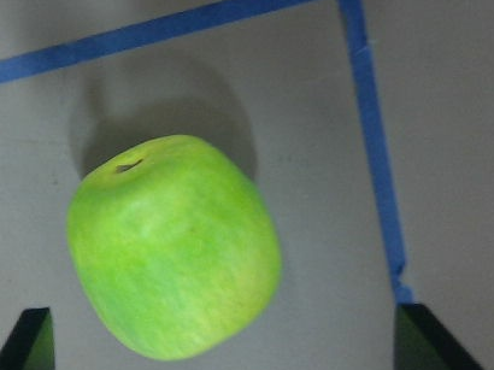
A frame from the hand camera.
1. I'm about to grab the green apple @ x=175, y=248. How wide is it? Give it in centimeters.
~7.5 centimeters.
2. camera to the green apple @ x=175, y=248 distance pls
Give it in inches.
~7.6 inches.
